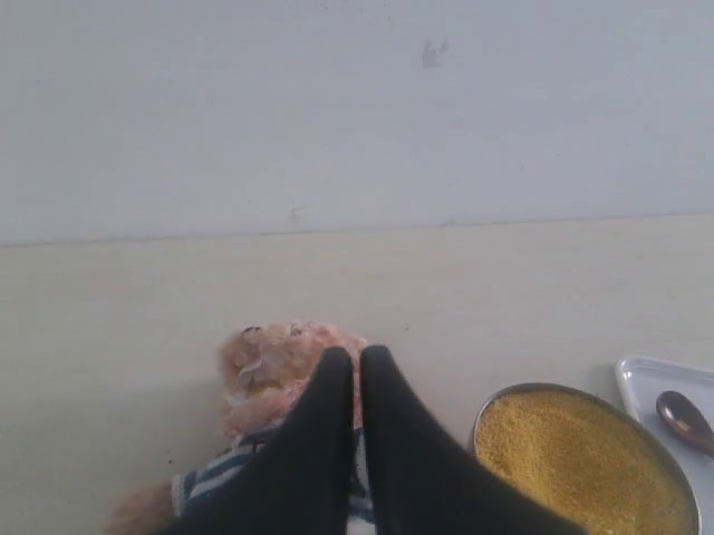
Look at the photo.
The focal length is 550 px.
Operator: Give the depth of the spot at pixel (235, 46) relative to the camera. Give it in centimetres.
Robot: Around 51 cm.
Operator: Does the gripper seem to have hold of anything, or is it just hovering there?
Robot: I can't tell for certain, because the dark gripper is in front of the soft toy and hides any point of contact.
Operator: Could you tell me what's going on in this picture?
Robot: A dark gripper is over a fluffy pinkish soft toy on a pale surface, with a round golden-yellow dish and a white tray holding a dark spoon-like object off to the right.
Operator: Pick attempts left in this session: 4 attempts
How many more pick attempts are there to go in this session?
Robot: 4 attempts
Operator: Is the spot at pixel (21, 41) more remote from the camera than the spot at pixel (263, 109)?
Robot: Nope.
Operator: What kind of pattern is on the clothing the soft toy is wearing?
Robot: Dark and light stripes
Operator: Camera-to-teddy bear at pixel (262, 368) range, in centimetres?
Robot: Around 38 cm.
